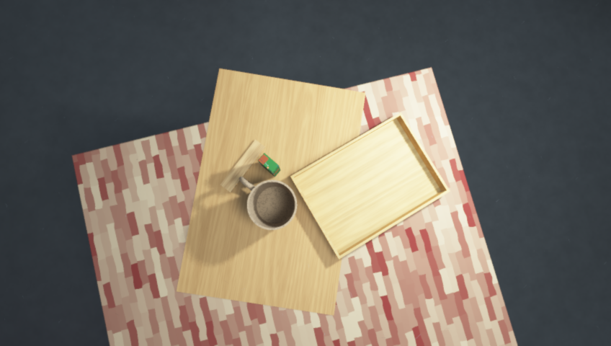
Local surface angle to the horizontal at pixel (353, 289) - 0°
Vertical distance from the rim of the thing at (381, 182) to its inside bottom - 1.1 inches
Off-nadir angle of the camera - 6°
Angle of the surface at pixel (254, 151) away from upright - 90°
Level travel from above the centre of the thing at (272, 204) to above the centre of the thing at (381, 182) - 8.3 inches
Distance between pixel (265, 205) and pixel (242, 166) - 3.9 inches
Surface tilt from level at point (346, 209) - 0°
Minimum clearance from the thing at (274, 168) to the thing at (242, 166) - 0.8 inches
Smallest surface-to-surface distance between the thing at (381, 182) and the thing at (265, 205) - 0.6 inches
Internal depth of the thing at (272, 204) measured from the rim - 3.9 inches
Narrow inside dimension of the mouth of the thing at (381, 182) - 7.5 inches
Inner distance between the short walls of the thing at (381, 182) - 10.7 inches
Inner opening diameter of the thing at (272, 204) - 3.4 inches
